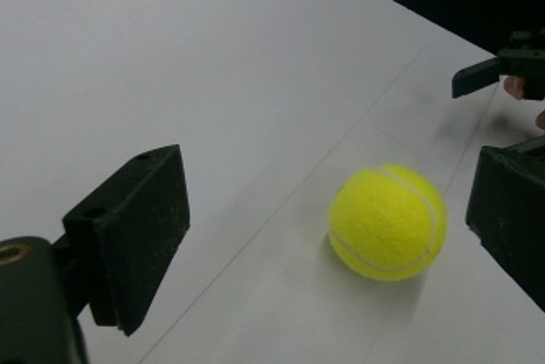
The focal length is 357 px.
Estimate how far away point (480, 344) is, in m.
0.21
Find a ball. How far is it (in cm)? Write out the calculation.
Pixel: (385, 222)
Edge pixels: (327, 223), (446, 223)
Size in pixels = 446 − 327 = 119 px
Physical size ≈ 6.3 cm
Depth = focal length × physical size ÷ size in pixels = 357 × 6.3 ÷ 119 = 18.9 cm
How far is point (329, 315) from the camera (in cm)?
20.2
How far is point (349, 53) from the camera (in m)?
0.37
